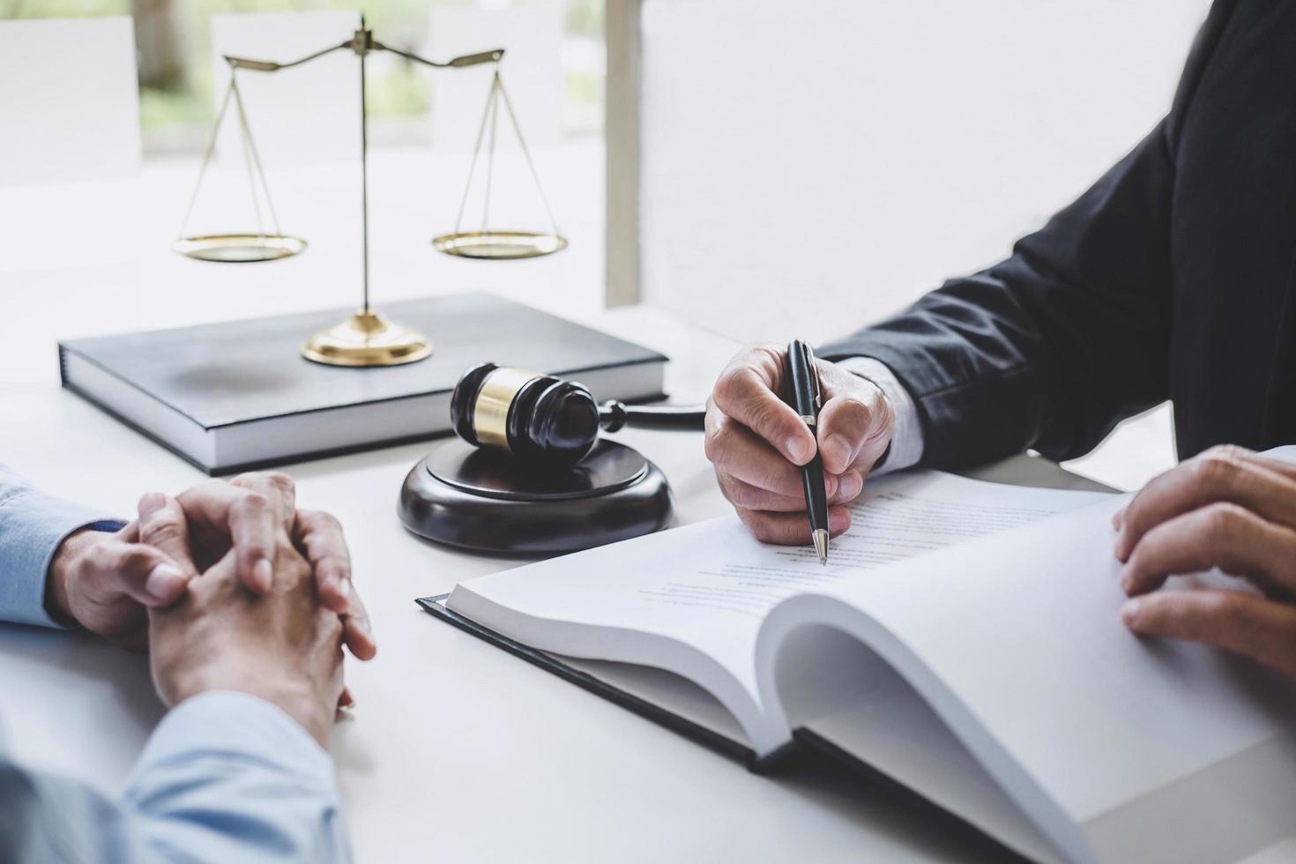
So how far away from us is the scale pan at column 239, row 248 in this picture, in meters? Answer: 1.449 meters
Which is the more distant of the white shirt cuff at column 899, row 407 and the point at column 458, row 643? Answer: The white shirt cuff at column 899, row 407
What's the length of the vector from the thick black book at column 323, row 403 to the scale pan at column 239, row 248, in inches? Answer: 10.4 inches
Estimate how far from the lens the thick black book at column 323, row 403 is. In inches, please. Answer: 48.5 inches
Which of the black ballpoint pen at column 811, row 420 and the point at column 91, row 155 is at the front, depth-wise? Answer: The black ballpoint pen at column 811, row 420
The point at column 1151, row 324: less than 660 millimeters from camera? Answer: No
